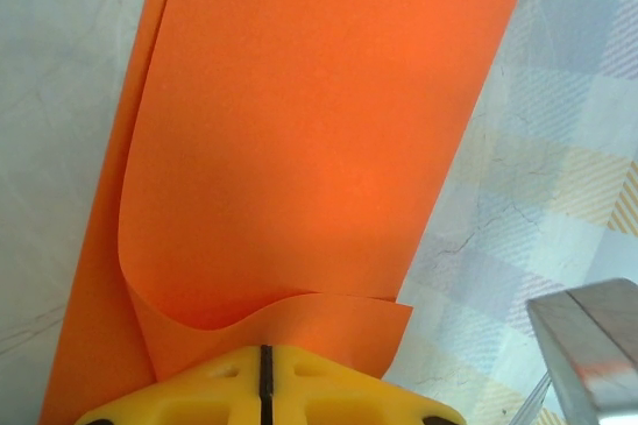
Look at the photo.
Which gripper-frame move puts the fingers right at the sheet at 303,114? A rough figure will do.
1 centimetre right, 5 centimetres up, 1 centimetre forward.
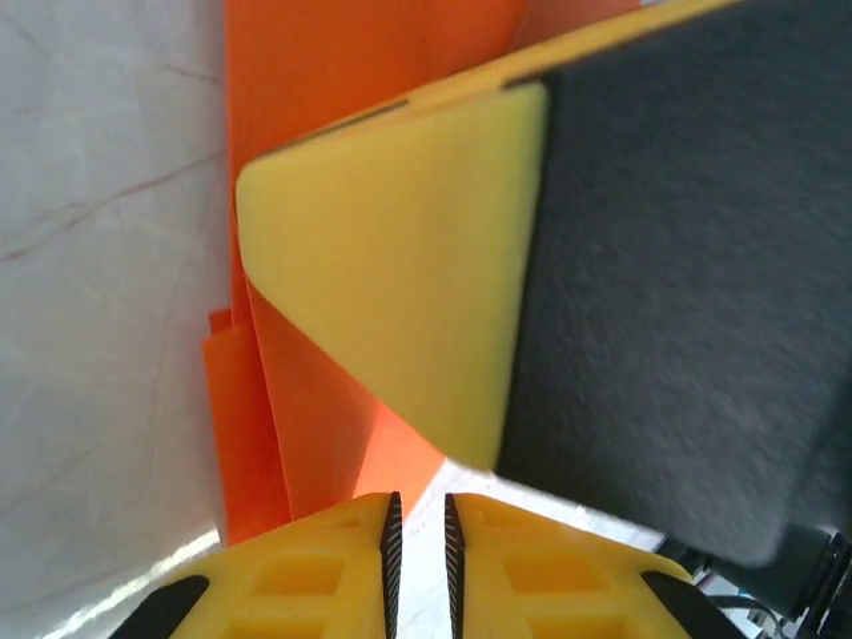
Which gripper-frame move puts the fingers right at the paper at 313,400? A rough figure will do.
2 centimetres left, 2 centimetres up, 1 centimetre forward.
